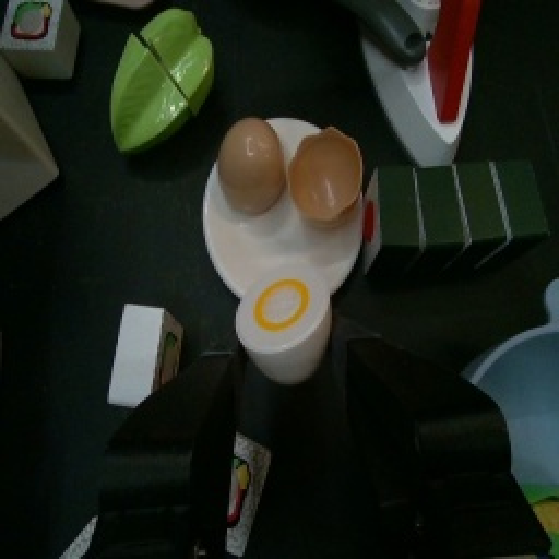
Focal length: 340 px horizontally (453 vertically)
In this image, which is closer: the point at 359,66 or the point at 481,468?
the point at 481,468
From this vantage point, how far off is the point at 477,448? Round it.
7 centimetres
What distance separates the point at 481,468 from the point at 125,455? Round it.
7 centimetres
How much distance separates the camera from the point at 494,455? Round it.
7 centimetres
What is the distance between the point at 359,66 and the point at 494,455, measured point to point? Round it.
23 centimetres
